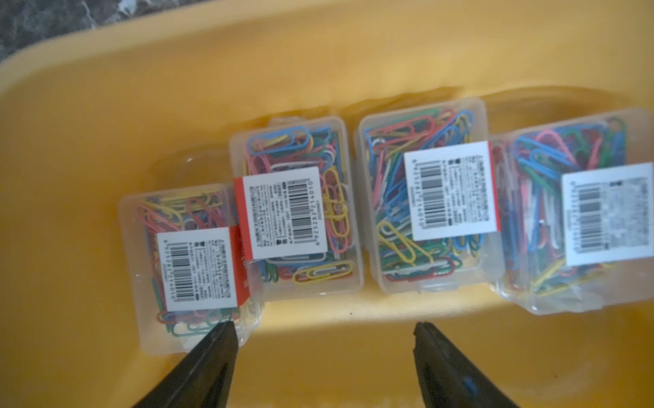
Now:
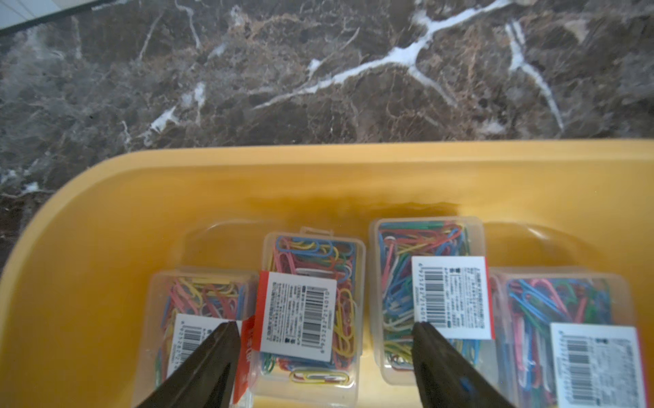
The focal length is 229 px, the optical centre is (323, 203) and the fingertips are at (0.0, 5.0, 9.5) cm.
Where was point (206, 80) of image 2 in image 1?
out of view
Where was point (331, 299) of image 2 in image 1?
[316, 188]
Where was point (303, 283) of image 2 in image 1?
[282, 179]
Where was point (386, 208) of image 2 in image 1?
[374, 106]
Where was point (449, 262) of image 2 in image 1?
[447, 153]
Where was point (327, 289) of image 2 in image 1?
[309, 178]
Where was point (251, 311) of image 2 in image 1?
[235, 219]
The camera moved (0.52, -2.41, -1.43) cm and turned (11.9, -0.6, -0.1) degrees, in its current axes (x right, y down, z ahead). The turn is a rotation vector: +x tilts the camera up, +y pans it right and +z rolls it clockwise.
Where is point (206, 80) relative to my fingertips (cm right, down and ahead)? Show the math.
Match in image 1: out of view, so can't triangulate
Depth by eye ~ 15.2 cm
Right of the camera ~ -7.8 cm
Down from the camera ~ -7.7 cm
Offset = (right, down, depth) - fingertips = (-7.8, -7.7, 15.2) - (0.0, 5.0, 9.5) = (-7.8, -12.7, 5.7) cm
Between the fingers? no
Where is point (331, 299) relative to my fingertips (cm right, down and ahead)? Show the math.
Match in image 1: (316, 188)
Lens distortion: small, but non-square pixels can throw off triangulation
Depth by eye ~ 10.3 cm
Right of the camera ~ 0.3 cm
Down from the camera ~ 4.0 cm
Offset = (right, down, depth) - fingertips = (0.3, 4.0, 10.3) - (0.0, 5.0, 9.5) = (0.3, -1.0, 0.8) cm
Between the fingers? maybe
